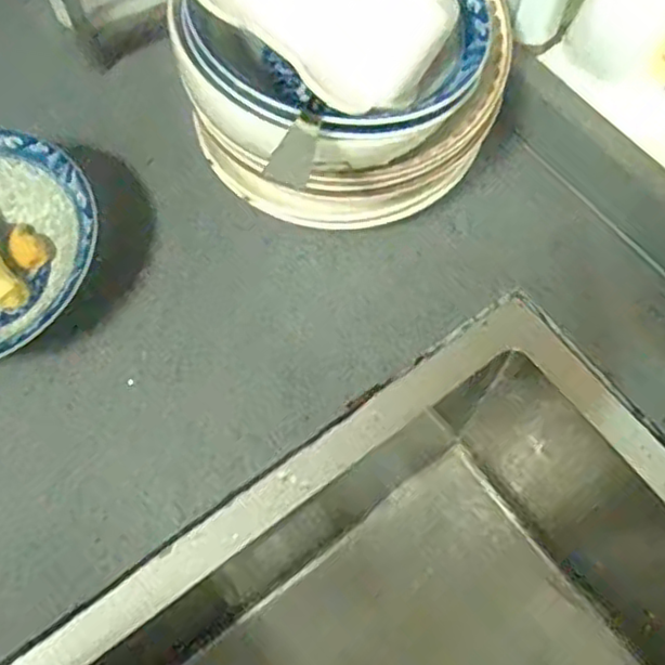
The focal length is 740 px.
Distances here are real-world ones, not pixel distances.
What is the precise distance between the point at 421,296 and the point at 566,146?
0.416ft

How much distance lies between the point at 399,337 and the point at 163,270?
15.1 cm

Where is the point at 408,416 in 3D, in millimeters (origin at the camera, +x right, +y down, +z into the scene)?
(43, 47, 421)

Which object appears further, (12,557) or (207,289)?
(207,289)

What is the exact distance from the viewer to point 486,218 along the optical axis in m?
0.458

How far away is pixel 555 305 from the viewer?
0.444m

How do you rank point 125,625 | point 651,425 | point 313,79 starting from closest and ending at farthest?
point 313,79 < point 125,625 < point 651,425

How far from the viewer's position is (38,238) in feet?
1.447

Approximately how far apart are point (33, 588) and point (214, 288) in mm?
191

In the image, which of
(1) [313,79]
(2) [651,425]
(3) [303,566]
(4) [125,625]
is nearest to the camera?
(1) [313,79]

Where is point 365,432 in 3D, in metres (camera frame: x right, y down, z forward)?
(0.018, 0.055, 0.415)

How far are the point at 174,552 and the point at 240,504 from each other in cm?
4.2

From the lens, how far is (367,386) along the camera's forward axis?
1.388 ft

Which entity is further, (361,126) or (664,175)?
(664,175)

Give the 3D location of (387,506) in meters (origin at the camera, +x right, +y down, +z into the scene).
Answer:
(0.043, 0.139, 0.605)

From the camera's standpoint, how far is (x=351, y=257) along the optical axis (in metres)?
0.453

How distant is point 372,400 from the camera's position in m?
0.421

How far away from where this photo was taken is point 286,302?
447 millimetres

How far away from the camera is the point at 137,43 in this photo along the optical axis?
0.513 meters

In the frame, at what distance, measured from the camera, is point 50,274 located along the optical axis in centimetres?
43.4

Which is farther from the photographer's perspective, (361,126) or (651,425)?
(651,425)

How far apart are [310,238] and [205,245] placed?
66mm

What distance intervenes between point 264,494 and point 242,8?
0.247 metres
